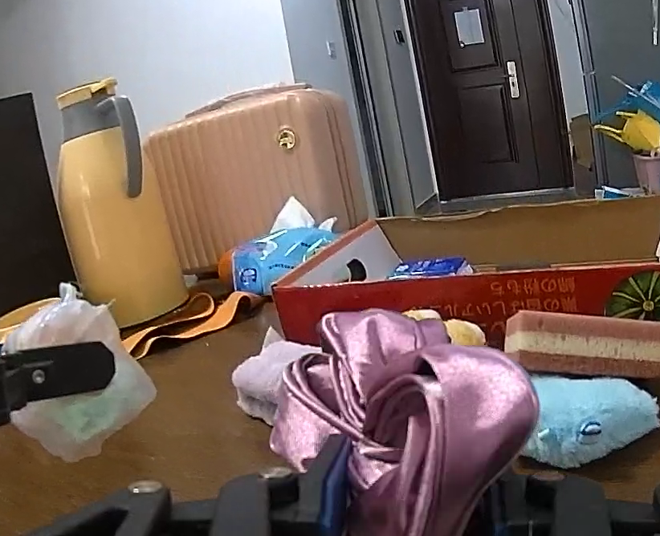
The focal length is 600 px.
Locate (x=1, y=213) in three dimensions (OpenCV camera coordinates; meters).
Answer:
(-0.395, -0.069, 0.636)

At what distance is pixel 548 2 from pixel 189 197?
440.7cm

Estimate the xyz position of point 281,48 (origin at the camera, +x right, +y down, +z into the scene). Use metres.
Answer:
(-0.272, -1.129, 2.939)

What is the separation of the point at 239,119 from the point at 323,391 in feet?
2.245

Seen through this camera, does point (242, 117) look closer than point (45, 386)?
No

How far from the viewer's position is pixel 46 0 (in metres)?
3.465

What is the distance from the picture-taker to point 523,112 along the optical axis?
461.7 centimetres

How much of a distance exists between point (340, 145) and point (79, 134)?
13.88 inches

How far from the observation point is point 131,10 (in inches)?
126.65

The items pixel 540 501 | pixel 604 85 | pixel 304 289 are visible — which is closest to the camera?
pixel 540 501

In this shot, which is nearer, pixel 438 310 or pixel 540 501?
pixel 540 501

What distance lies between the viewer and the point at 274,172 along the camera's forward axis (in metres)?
0.785

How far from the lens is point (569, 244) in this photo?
57.7 centimetres

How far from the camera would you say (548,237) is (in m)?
0.583

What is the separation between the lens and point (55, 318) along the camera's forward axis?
209 mm

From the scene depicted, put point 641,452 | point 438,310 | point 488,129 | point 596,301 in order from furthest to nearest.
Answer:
1. point 488,129
2. point 438,310
3. point 596,301
4. point 641,452

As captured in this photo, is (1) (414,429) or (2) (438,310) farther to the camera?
(2) (438,310)

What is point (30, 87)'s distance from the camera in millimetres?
3712

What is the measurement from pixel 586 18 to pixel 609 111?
519 mm

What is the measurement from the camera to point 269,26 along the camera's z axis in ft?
9.607

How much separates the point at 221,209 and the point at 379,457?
0.740 metres

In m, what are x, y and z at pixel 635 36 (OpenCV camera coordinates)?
(1.541, -1.244, 2.652)

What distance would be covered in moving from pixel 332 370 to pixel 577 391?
185mm
